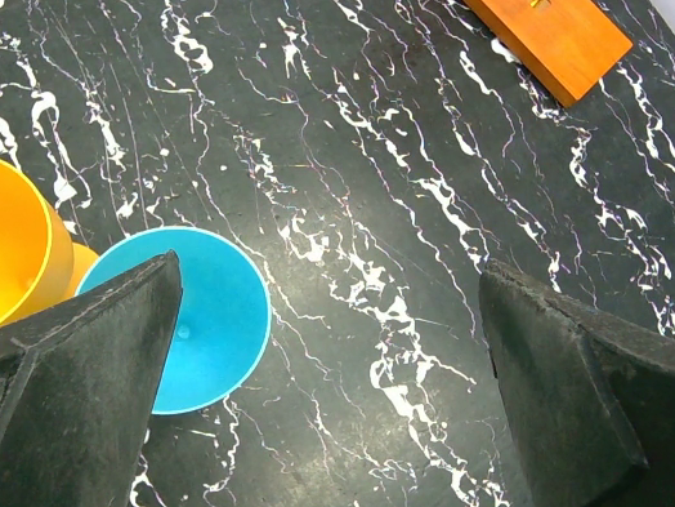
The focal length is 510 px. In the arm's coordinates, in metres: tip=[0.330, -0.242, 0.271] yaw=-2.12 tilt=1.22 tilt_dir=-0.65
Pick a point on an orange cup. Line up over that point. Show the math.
Orange cup: pixel (5, 261)
Where the gripper would land: (243, 340)
Offset right in the image ≈ -0.151 m
Offset up in the image ≈ 0.036 m
Image right, in the arm's axes = (cos(yaw), sin(yaw)) = (cos(-2.12), sin(-2.12)) = (-0.522, -0.853)
Image up, in the arm's axes = (-sin(yaw), cos(yaw)) = (0.853, -0.522)
Move = offset right × image right + offset up × image up = -0.151 × (-0.522, -0.853) + 0.036 × (0.853, -0.522) = (0.110, 0.110) m
Goal = tip + move = (0.330, -0.242) + (0.110, 0.110) = (0.440, -0.132) m
Length of the move = √(0.110² + 0.110²) = 0.156 m
Lined up before the move (within 0.02 m)? 0.156 ≥ 0.02, so no
